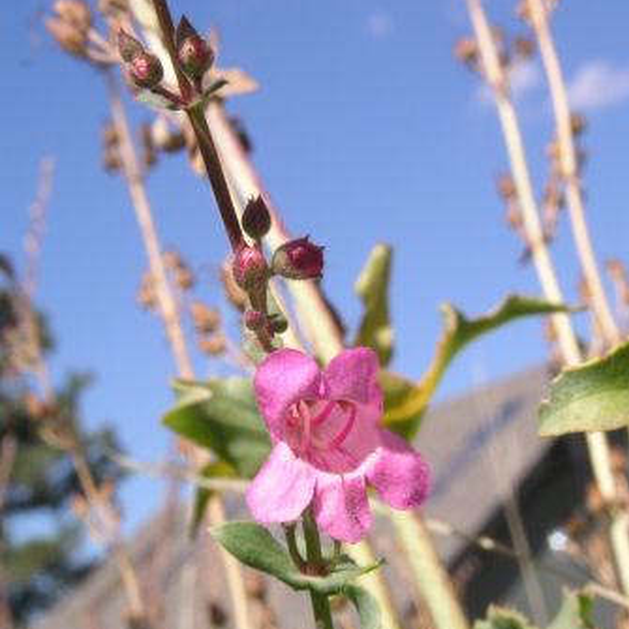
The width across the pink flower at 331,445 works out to 3 centimetres.
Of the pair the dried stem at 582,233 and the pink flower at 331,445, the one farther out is the dried stem.
